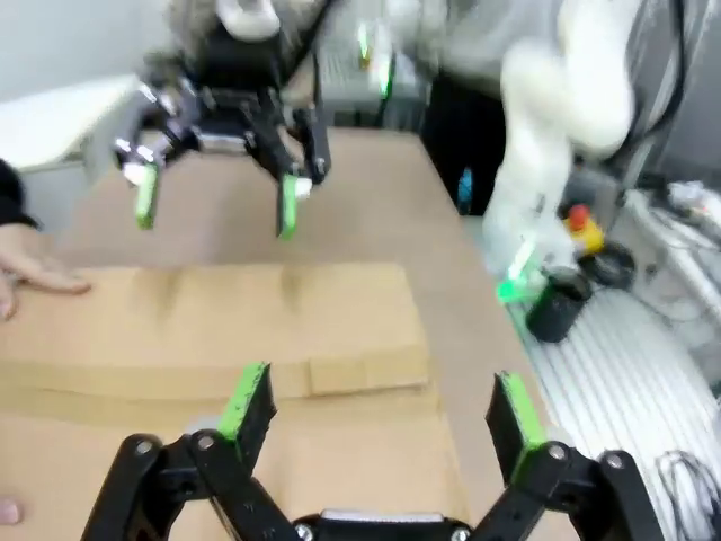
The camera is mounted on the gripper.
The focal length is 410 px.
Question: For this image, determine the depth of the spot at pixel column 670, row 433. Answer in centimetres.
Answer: Close to 48 cm.

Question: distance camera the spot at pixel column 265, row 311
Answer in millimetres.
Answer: It's 284 mm away.

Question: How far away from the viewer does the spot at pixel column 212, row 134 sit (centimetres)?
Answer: About 26 cm.

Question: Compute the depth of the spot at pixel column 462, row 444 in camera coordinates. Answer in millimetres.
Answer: About 329 mm from the camera.

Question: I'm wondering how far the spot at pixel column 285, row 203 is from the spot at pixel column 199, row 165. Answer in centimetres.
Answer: Just about 46 cm.

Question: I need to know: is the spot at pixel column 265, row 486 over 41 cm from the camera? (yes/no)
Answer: No.

